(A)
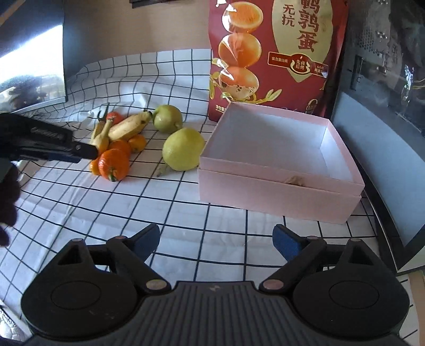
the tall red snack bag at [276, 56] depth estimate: 29 centimetres
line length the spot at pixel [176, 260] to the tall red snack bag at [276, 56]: 35 centimetres
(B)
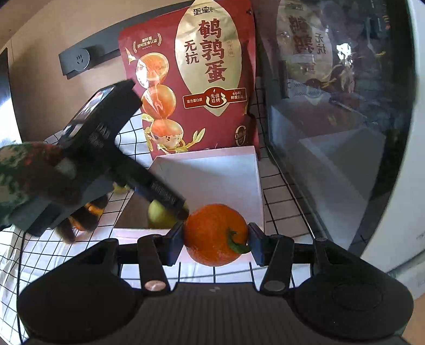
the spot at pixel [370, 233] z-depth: 10 centimetres
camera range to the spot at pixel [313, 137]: 20 centimetres
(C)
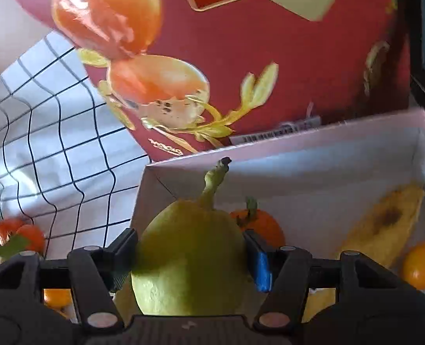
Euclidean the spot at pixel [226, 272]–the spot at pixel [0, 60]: 34 centimetres
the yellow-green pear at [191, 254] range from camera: 10 centimetres
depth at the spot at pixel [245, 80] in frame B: 34 centimetres
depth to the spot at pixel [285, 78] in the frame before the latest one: 25 centimetres
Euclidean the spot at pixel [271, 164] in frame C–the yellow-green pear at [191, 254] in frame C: 10 centimetres
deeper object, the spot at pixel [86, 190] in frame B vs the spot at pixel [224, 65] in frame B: the spot at pixel [224, 65] in frame B
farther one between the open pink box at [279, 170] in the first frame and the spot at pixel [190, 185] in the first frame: the spot at pixel [190, 185] in the first frame
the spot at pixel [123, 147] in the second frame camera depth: 49 centimetres
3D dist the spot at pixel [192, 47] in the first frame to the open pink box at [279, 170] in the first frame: 38 centimetres
